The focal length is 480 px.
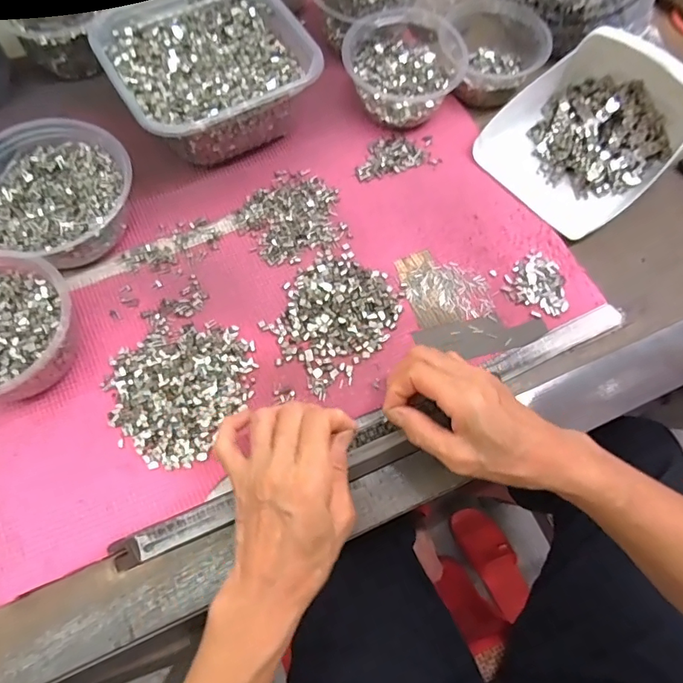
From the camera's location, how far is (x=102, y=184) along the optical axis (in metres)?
0.400

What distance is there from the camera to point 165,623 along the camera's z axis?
33.3 cm

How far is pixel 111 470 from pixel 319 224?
270 millimetres

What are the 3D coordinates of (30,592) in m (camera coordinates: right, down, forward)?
(-0.214, 0.172, 0.328)

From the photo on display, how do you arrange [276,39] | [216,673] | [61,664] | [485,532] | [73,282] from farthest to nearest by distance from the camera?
1. [485,532]
2. [276,39]
3. [73,282]
4. [61,664]
5. [216,673]

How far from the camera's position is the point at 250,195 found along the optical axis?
1.495ft

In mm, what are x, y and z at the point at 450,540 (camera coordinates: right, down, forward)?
(230, 422, 1007)

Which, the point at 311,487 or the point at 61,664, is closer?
the point at 311,487

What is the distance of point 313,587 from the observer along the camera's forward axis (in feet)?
0.934

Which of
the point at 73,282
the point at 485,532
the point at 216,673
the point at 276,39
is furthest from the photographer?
the point at 485,532

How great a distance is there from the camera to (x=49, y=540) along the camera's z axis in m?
0.337

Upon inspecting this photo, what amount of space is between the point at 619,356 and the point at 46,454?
1.552ft

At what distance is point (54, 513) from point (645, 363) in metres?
0.485

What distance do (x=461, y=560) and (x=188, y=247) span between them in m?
0.871

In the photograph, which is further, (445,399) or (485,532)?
(485,532)

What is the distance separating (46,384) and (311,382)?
19.8 centimetres

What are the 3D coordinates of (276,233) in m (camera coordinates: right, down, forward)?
(-0.059, -0.099, 0.438)

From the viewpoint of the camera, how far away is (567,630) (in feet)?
1.592

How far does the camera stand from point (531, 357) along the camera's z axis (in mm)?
405

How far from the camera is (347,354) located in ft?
1.304

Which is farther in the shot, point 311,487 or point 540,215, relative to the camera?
point 540,215

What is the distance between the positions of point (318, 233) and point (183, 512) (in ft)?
0.853

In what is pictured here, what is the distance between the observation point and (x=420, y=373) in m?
0.326
